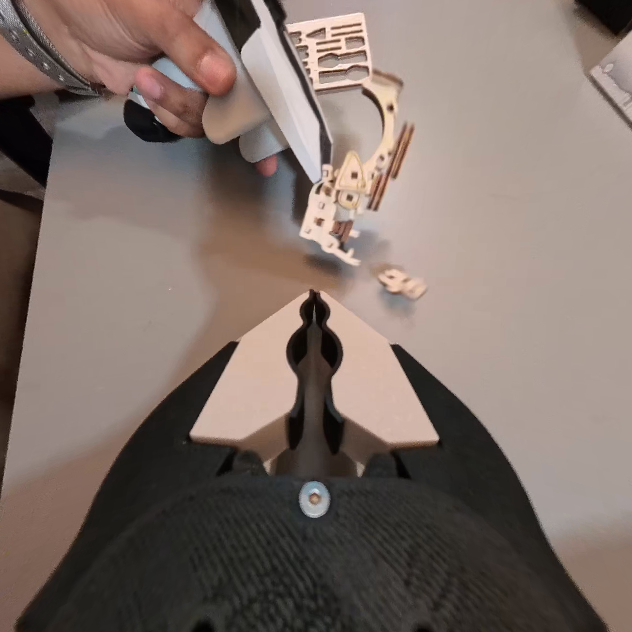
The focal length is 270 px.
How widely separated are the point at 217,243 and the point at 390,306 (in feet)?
0.416

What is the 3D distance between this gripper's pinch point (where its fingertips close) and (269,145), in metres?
0.101

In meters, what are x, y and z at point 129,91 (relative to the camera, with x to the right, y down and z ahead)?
(-0.127, -0.153, 0.181)

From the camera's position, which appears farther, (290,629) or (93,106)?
(93,106)

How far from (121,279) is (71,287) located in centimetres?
3.8

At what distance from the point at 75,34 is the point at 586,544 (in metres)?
0.376

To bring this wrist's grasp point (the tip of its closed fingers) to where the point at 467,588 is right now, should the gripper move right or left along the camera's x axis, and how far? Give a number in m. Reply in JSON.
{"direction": "right", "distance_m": 0.023}

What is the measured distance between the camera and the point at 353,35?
0.765 ft

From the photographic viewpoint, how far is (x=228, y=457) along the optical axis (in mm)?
61

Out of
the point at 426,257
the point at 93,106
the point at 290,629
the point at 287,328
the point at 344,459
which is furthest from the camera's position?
the point at 93,106

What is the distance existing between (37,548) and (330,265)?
0.226 m

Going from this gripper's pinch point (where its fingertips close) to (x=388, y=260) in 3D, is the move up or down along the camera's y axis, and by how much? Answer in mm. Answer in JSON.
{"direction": "up", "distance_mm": 21}

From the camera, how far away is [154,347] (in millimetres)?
169

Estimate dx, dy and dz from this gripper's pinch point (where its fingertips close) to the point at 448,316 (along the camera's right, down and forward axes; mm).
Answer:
(78, 15, 3)

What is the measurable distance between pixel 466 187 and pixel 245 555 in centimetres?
21.8

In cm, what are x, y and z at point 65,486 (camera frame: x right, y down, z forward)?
(-14.1, 9.6, 15.0)

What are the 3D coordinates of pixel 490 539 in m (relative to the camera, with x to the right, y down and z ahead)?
(0.030, 0.038, 0.045)

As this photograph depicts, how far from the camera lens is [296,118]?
0.130 m

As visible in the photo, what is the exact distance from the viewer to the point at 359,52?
0.747ft

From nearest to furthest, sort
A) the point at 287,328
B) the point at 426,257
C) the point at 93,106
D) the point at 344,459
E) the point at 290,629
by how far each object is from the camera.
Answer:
1. the point at 290,629
2. the point at 287,328
3. the point at 344,459
4. the point at 426,257
5. the point at 93,106

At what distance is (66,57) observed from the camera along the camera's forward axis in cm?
16.9

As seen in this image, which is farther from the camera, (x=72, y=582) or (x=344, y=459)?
(x=344, y=459)

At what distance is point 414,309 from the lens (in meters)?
0.159

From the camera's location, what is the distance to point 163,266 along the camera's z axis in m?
0.187

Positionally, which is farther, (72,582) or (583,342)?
(583,342)

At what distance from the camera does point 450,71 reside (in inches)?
8.35
